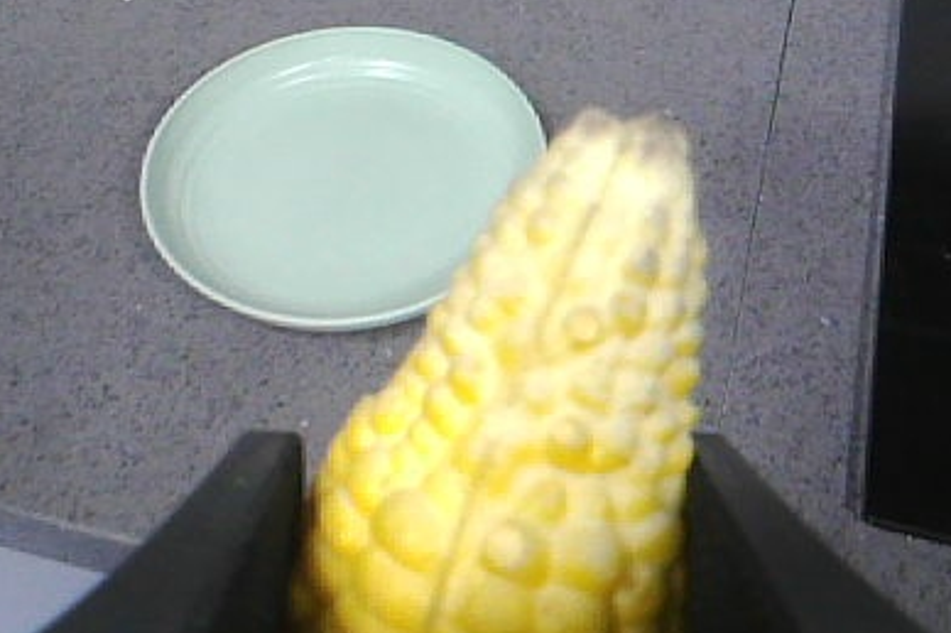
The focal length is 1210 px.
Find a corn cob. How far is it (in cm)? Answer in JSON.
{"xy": [491, 577], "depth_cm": 9.8}
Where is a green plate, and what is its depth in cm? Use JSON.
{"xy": [327, 172], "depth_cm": 62.1}
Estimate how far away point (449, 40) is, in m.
0.697
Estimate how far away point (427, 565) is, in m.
0.100
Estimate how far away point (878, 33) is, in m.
0.699
